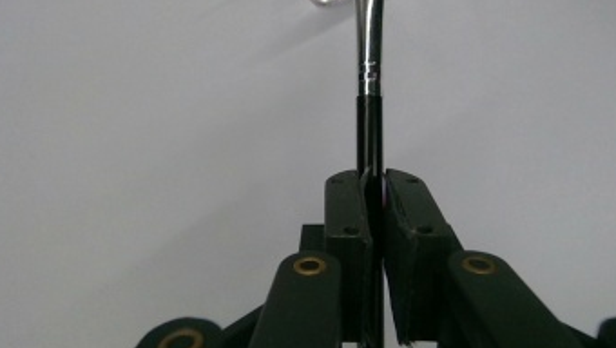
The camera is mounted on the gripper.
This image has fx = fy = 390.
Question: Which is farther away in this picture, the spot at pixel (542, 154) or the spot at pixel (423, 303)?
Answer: The more distant is the spot at pixel (542, 154).

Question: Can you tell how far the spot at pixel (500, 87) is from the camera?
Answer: The spot at pixel (500, 87) sits about 21.2cm away.

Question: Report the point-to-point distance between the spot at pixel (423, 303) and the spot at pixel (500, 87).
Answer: Around 18.2cm, point to point.

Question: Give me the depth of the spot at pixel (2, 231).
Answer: It's about 19.9cm away.

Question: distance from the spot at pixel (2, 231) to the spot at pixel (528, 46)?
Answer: Around 29.9cm.

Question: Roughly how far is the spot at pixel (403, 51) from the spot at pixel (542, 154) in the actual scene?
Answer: Around 9.7cm, point to point.

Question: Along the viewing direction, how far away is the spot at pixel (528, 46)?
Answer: Around 22.5cm.

